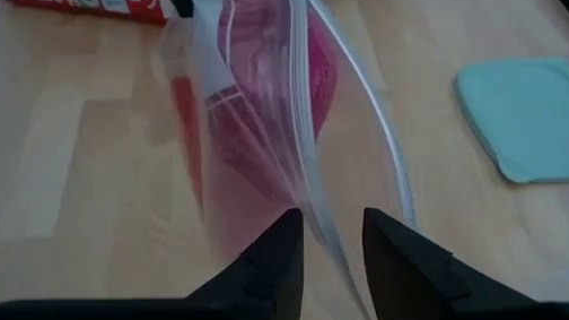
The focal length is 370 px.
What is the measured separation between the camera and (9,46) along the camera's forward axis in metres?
0.386

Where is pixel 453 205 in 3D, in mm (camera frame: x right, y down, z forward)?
(149, 40, 318)

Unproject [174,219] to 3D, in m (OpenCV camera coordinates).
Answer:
(-0.088, 0.048, 0.297)

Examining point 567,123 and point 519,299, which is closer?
point 519,299

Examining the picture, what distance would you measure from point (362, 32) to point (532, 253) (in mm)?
292

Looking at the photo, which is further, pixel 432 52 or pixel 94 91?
pixel 432 52

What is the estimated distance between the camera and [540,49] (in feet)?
1.444

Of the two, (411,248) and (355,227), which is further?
(355,227)

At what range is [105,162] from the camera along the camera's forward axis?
321 millimetres

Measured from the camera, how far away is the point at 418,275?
67 mm

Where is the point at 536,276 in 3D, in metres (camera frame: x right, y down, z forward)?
(0.205, 0.094, 0.287)

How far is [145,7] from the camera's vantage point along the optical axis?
1.300 ft

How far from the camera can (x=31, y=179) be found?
0.308 m

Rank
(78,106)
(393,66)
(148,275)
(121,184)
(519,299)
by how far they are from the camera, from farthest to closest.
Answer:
(393,66)
(78,106)
(121,184)
(148,275)
(519,299)

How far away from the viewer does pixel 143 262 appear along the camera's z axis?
277 mm

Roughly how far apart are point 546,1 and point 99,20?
582 mm

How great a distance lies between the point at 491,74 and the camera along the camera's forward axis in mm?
399

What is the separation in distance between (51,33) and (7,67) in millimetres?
59

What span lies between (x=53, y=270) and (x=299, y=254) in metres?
0.260

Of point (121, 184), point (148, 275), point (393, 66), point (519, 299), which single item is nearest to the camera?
point (519, 299)

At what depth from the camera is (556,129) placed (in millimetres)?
362

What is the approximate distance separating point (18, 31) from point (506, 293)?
0.492 m

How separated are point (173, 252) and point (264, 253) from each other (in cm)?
22.9
